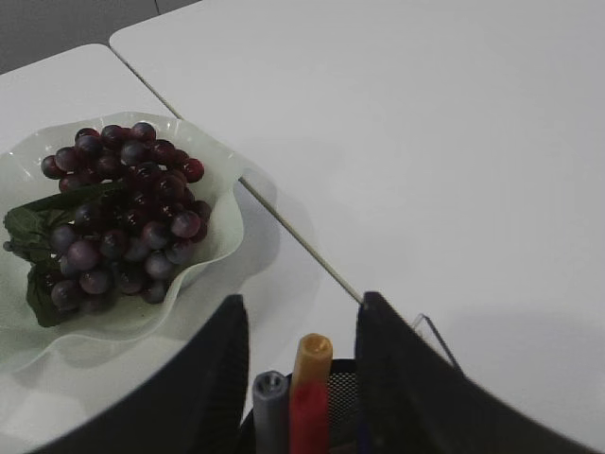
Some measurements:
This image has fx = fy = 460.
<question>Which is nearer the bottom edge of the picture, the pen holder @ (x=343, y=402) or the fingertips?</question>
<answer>The pen holder @ (x=343, y=402).</answer>
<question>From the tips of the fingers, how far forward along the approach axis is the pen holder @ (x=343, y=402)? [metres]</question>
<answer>0.038 metres.</answer>
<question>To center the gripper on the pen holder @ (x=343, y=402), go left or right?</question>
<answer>Right.</answer>
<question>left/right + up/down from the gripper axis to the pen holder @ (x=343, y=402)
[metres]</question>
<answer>0.018 metres to the right, then 0.075 metres down.</answer>
